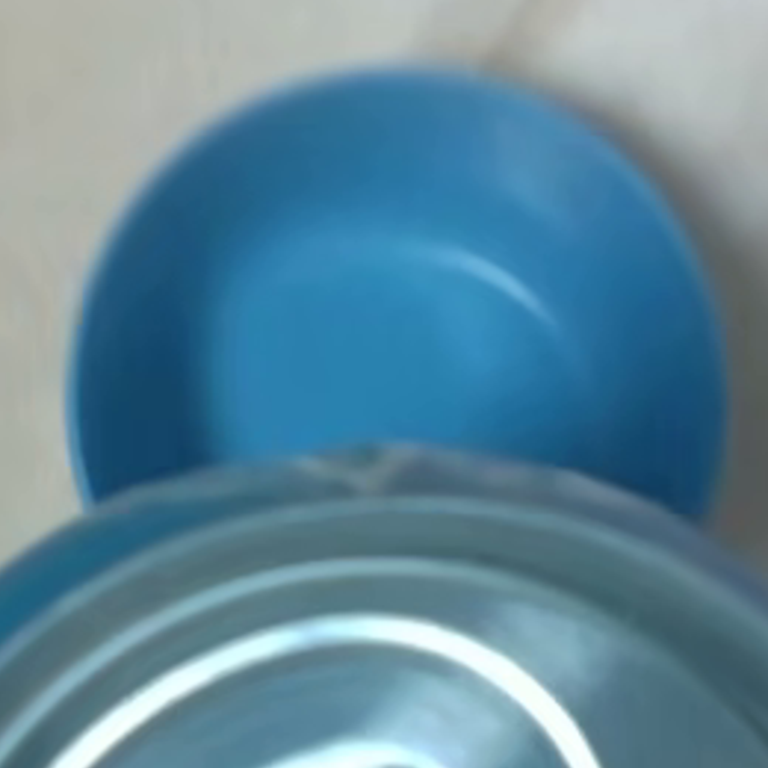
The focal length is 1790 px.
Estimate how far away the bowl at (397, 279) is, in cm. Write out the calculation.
Real size: about 11.4 cm
Edges: (90, 281), (710, 299)
Apparent size = sqrt((710 - 90)^2 + (299 - 281)^2) = 620 px
Distance from the camera = focal length * real size / apparent size = 1790 * 11.4 / 620 = 32.9 cm
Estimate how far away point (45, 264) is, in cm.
36.9
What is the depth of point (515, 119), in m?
0.339
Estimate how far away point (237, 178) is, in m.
0.346
